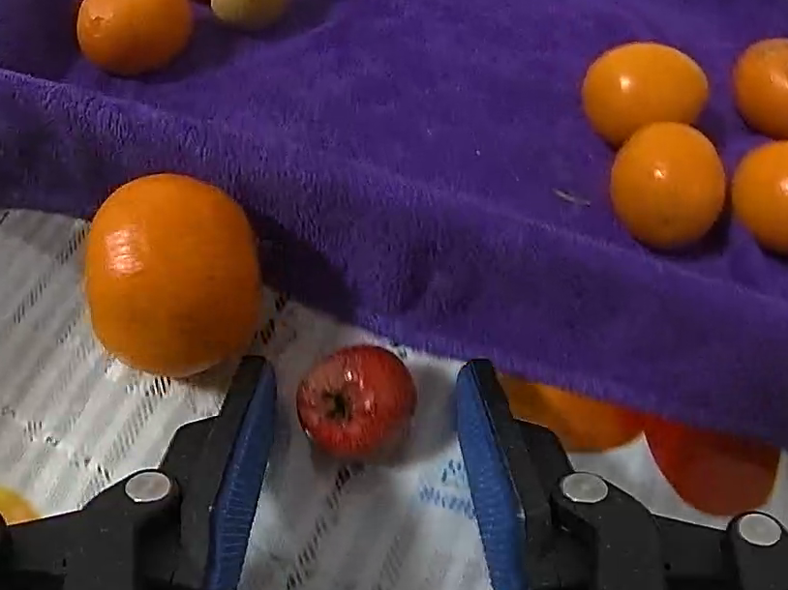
For someone facing the camera, would it be right to tell them the loose orange at pixel 173,273 is on their left compared to the apple?
No

Viewing this image upside down (turned, not mirrored), which side of the apple is the loose orange at pixel 173,273 on, left or right?
Right

Zoomed in at the top of this image and scrolling down, which of the apple or the loose orange at pixel 173,273 comes into view first?
The loose orange

